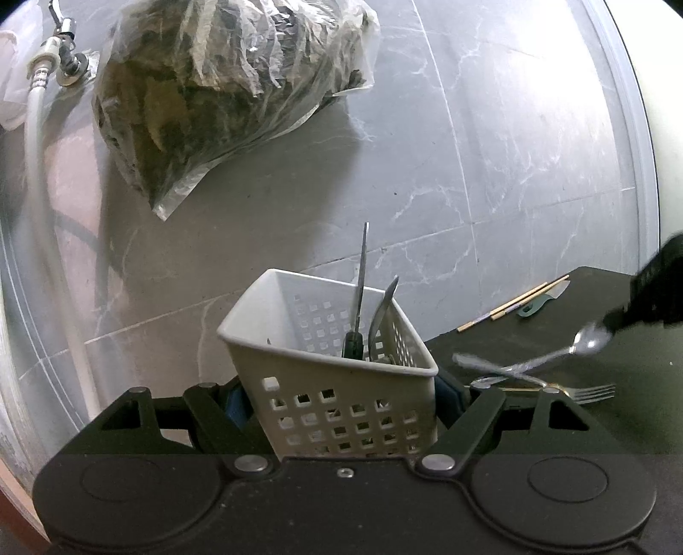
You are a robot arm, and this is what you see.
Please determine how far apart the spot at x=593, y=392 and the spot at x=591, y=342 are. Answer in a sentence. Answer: Taking depth into account, the spot at x=593, y=392 and the spot at x=591, y=342 are 0.102 meters apart.
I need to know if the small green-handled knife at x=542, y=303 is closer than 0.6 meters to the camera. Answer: yes
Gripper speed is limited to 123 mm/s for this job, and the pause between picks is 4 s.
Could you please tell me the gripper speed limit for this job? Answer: 123 mm/s
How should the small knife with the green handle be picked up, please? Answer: By its handle, away from the blade
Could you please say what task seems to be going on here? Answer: Sorting cutlery on a counter
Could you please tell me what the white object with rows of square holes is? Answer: A plastic basket
